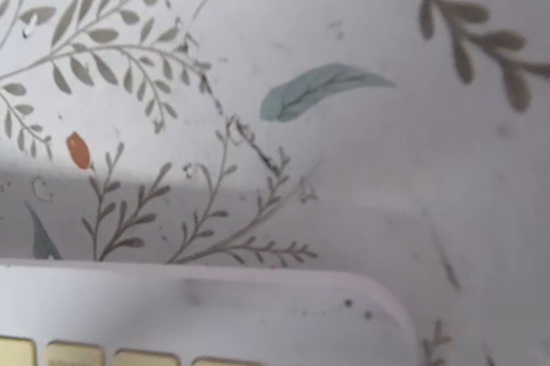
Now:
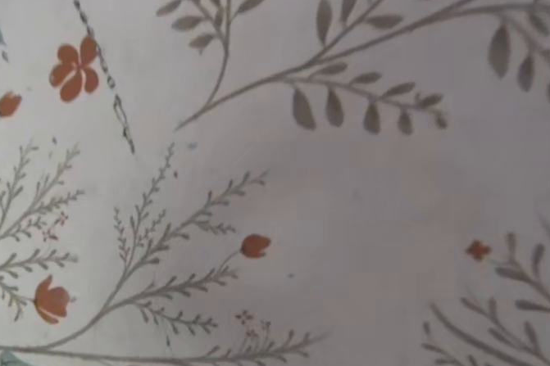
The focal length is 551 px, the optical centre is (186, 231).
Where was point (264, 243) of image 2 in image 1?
out of view
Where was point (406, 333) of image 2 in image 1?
out of view
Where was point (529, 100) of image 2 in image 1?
out of view
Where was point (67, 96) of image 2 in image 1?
out of view
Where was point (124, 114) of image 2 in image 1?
out of view
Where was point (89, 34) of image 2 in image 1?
out of view
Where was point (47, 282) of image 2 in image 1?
out of view
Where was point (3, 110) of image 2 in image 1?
out of view
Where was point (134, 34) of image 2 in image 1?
out of view
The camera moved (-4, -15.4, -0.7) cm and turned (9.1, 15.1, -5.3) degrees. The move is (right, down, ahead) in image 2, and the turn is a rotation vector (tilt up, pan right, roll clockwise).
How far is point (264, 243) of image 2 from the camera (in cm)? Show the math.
Match in image 1: out of view, so can't triangulate
Estimated depth ~ 13.4 cm
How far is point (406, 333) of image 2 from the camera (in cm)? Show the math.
Match in image 1: out of view, so can't triangulate
Estimated depth ~ 12.1 cm
